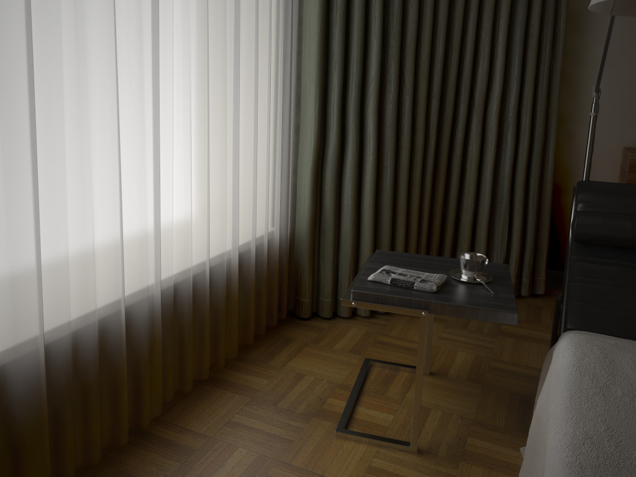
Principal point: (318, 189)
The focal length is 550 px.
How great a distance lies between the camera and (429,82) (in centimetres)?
282

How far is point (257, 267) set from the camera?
246 cm

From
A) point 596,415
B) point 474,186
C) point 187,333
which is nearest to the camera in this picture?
point 596,415

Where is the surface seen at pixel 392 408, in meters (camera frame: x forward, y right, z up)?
(2.04, 0.28, -0.82)

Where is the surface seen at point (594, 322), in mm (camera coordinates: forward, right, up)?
(2004, 1008, -485)

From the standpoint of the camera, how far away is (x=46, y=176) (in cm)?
140

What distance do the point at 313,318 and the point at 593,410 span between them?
169 cm

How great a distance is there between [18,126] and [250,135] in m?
1.07

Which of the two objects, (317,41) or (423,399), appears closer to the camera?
(423,399)

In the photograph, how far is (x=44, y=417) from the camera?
4.69ft

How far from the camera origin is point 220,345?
7.20 feet

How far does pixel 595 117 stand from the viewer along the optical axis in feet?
8.46

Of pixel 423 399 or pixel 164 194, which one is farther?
pixel 423 399

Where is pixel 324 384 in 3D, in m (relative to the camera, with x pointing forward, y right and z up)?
(2.19, 0.03, -0.78)

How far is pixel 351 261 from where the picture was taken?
9.04 feet

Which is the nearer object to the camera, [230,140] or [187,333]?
[187,333]

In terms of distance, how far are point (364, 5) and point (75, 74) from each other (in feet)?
4.97

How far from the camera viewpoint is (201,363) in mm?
2105

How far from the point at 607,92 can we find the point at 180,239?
259cm

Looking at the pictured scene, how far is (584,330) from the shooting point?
199 centimetres

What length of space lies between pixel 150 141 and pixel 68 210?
0.34 m

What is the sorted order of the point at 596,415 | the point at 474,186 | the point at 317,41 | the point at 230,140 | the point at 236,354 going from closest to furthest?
1. the point at 596,415
2. the point at 230,140
3. the point at 236,354
4. the point at 317,41
5. the point at 474,186

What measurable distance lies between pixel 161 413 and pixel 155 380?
0.62ft
